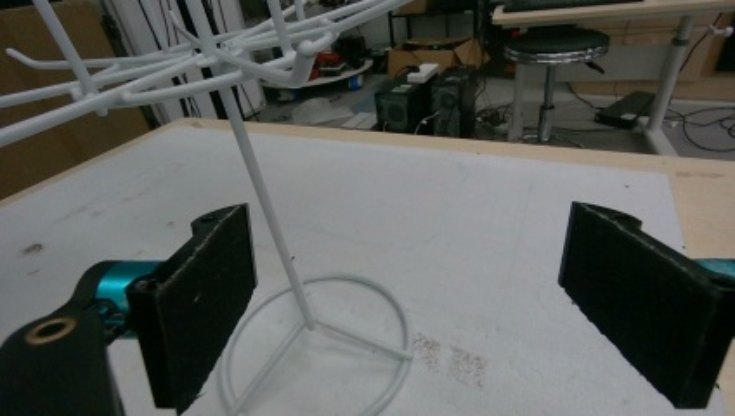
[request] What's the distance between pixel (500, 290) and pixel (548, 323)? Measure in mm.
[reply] 42 mm
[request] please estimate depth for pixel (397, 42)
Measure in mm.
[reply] 3245 mm
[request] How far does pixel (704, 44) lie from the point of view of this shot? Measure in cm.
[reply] 187.4 cm
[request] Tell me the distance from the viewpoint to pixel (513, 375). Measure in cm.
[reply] 23.1 cm
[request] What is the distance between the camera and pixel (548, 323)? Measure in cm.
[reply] 25.8 cm
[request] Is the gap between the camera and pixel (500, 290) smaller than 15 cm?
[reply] nope
